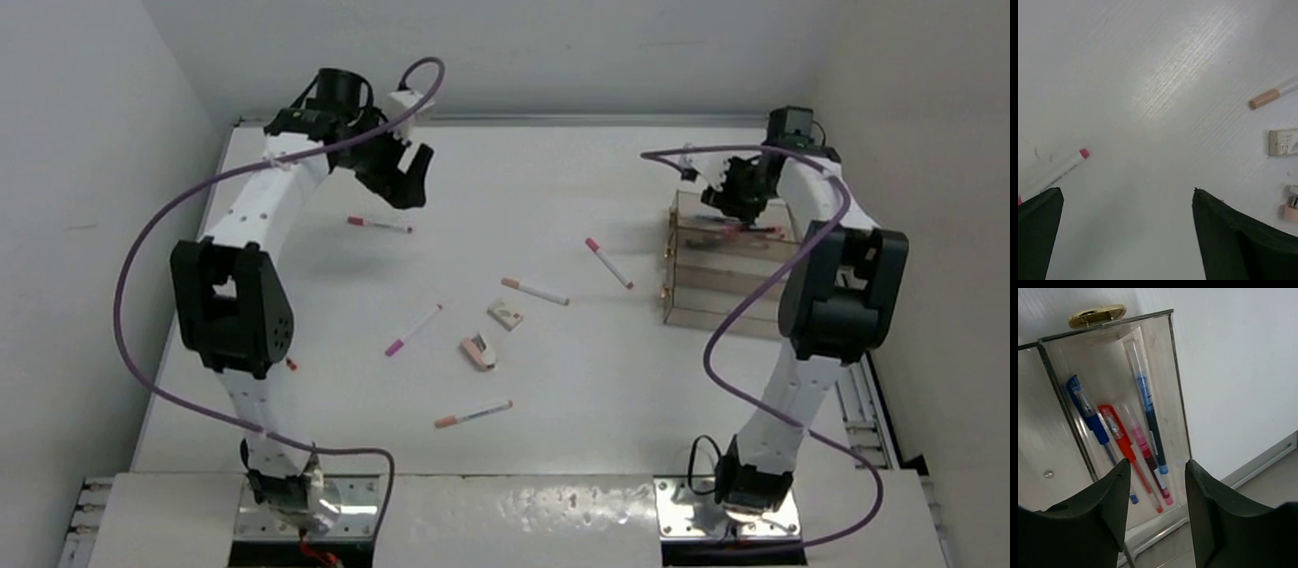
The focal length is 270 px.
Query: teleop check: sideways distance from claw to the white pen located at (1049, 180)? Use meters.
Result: Left by 0.092 m
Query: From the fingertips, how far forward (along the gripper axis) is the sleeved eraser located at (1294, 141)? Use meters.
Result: ~0.133 m
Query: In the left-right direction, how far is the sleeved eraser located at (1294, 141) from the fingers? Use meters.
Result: Right by 0.191 m
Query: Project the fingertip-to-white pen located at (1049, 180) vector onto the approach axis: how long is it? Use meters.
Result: ~0.099 m
